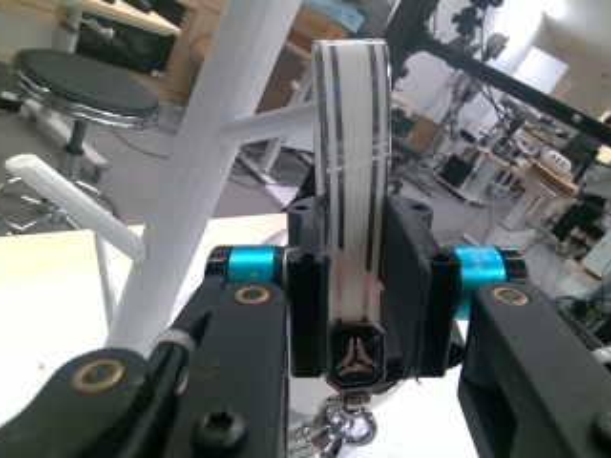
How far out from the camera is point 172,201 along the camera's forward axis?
5.49 inches

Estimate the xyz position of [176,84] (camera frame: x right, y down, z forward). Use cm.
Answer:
(-79.2, -88.8, 257.3)

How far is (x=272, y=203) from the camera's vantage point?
2.141 m

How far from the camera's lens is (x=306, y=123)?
0.361 ft

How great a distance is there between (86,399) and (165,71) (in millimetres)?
2756

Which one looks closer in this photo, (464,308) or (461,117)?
(464,308)

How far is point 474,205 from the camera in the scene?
4070 mm

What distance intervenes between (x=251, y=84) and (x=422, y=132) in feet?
13.403

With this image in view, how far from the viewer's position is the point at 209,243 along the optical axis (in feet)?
1.464

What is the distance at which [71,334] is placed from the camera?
26.4 centimetres

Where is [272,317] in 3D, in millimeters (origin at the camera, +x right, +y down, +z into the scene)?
(-5, 15, 69)

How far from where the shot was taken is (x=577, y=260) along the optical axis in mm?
3794

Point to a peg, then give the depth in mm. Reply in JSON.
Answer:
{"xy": [75, 205], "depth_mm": 121}

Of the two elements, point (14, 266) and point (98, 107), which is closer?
point (14, 266)

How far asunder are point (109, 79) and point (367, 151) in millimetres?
1101

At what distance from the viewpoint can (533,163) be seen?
225.8 cm

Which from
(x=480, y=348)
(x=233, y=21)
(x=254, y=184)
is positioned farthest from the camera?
(x=254, y=184)

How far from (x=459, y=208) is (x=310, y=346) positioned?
3.994 meters

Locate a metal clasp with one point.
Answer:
(354, 353)
